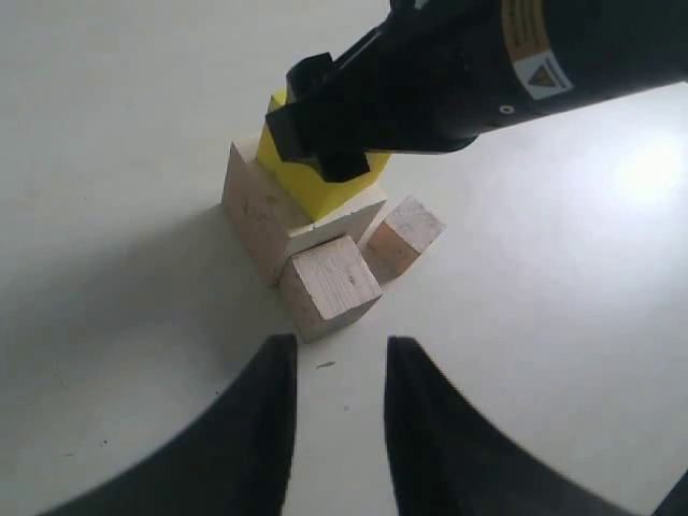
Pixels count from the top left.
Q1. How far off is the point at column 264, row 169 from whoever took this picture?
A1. It's 34.9 cm away.

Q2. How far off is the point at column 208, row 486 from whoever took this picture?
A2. It's 6.3 cm away.

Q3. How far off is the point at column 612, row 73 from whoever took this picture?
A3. It's 14.6 cm away.

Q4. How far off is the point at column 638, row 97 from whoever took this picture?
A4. It's 65.4 cm away.

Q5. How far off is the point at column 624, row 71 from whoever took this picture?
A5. It's 14.4 cm away.

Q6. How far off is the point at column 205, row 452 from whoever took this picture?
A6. It's 7.2 cm away.

